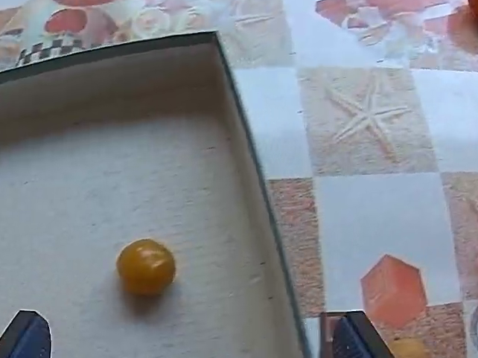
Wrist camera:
Looking at the picture, what's the actual width of the yellow cherry tomato?
Answer:
about 0.9 inches
Can you measure the yellow cherry tomato @ (146, 266) to the white tray @ (231, 104)?
Answer:
about 3.0 inches
